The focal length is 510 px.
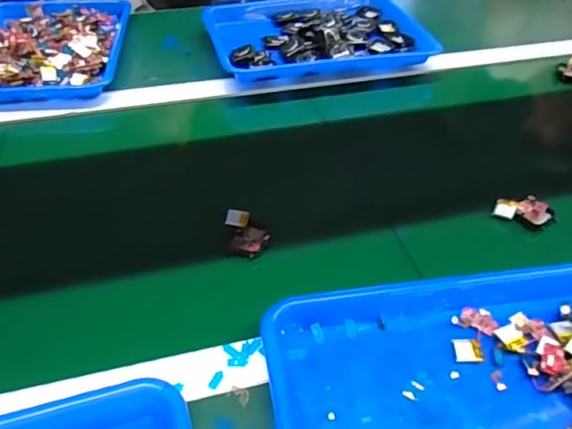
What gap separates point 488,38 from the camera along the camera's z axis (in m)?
1.265

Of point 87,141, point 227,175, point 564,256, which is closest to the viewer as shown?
point 87,141

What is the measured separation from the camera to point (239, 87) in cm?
71.9

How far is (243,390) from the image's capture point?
39.6 centimetres

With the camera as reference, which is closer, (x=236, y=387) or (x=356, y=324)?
(x=236, y=387)

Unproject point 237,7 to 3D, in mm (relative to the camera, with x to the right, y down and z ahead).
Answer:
(-82, -351, 865)

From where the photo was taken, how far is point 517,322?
450 millimetres

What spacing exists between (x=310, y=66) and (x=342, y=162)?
0.340 meters

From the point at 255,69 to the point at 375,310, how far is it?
0.406 m

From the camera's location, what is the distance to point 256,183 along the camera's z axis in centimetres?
109.7

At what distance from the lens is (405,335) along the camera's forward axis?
435 millimetres

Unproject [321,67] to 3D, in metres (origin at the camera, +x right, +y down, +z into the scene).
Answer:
(0.051, -0.209, 0.728)

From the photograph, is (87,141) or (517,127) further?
(517,127)

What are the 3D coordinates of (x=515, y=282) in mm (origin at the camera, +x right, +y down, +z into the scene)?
(213, 63, 484)

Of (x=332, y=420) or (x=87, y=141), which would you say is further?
(x=87, y=141)

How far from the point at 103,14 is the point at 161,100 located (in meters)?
0.250

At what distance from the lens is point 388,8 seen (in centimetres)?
85.0

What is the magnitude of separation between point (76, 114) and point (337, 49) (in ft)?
1.235

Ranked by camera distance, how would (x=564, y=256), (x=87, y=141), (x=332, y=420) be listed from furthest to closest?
(x=564, y=256) > (x=87, y=141) > (x=332, y=420)

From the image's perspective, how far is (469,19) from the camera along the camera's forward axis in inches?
49.65

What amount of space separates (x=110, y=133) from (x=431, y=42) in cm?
48.6

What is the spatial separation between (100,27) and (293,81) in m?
0.346

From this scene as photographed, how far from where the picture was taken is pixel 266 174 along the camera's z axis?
3.565 feet
